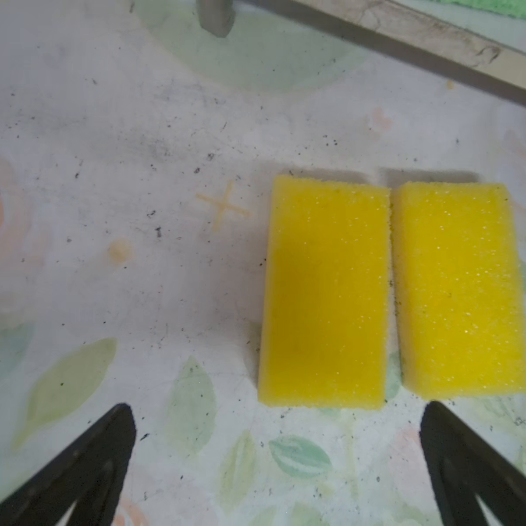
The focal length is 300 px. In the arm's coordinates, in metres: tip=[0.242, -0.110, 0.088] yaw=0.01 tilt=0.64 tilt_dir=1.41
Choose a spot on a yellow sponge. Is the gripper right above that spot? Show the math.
Yellow sponge: at (323, 333)
Spot straight below the gripper: (262, 379)
Offset right in the image ≈ 0.032 m
Offset up in the image ≈ 0.021 m
Image right, in the arm's axes = (cos(yaw), sin(yaw)) = (cos(0.01), sin(0.01)) = (1.000, 0.010)
Image up, in the arm's axes = (-sin(yaw), cos(yaw)) = (-0.010, 1.000)
Move = offset right × image right + offset up × image up = 0.032 × (1.000, 0.010) + 0.021 × (-0.010, 1.000) = (0.032, 0.021) m
Goal = tip + move = (0.242, -0.110) + (0.032, 0.021) = (0.274, -0.089) m
Distance to move = √(0.032² + 0.021²) = 0.038 m
Lined up (within 0.02 m)? 0.038 ≥ 0.02, so no
